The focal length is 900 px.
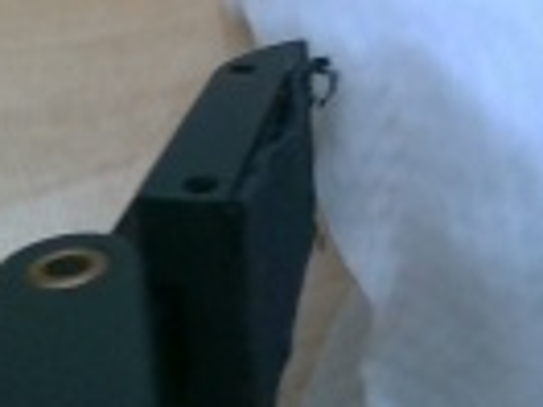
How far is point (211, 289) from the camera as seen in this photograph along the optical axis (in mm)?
76

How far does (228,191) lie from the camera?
75 mm

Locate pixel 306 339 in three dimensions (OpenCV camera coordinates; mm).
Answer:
(5, 18, 122)

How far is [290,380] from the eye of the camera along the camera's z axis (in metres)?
0.120

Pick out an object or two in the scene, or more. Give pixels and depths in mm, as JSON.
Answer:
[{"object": "white wipe", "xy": [520, 285], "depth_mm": 99}]

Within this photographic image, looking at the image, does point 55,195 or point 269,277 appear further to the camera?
point 55,195

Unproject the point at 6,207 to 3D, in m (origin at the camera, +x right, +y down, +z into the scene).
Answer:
(-0.040, 0.000, 0.146)

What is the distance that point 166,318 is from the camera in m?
0.078

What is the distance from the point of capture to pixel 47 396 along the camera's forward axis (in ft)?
0.201

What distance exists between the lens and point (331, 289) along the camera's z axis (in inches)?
4.93

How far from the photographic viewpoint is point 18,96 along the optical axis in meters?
0.153

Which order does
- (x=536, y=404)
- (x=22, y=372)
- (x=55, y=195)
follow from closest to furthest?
(x=22, y=372) → (x=536, y=404) → (x=55, y=195)

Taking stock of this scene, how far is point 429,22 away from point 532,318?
0.044 metres

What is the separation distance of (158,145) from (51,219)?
0.019 meters

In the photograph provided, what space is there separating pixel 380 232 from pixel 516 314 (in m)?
0.022

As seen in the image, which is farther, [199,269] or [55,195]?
[55,195]

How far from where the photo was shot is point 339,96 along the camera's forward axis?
0.123 meters

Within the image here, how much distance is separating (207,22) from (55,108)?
0.029 metres
